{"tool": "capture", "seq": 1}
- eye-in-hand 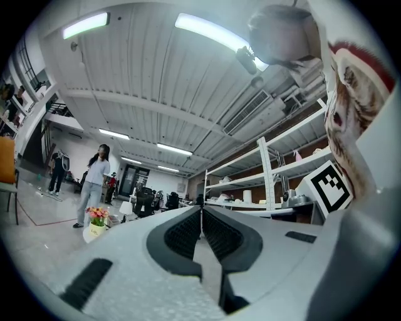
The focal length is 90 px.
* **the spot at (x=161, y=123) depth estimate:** 262 cm.
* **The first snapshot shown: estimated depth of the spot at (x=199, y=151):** 404 cm.
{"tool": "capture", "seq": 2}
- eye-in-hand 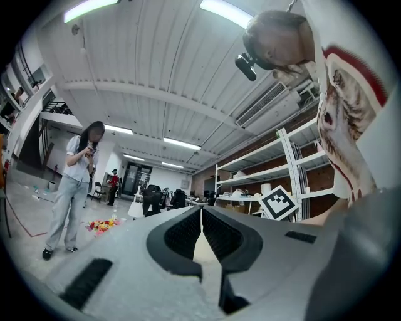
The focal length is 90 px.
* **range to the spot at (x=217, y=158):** 446 cm.
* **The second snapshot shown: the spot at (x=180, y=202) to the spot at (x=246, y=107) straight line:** 424 cm.
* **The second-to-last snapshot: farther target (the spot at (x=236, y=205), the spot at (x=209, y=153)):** The spot at (x=209, y=153).
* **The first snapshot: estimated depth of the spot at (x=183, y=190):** 592 cm.
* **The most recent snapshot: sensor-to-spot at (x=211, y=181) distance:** 351 cm.
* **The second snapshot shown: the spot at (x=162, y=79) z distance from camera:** 149 cm.
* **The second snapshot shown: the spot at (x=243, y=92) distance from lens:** 165 cm.
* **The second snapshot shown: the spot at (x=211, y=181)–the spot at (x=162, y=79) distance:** 338 cm.
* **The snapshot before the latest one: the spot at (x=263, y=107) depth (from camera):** 150 cm.
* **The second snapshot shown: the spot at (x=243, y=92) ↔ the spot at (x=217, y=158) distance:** 312 cm.
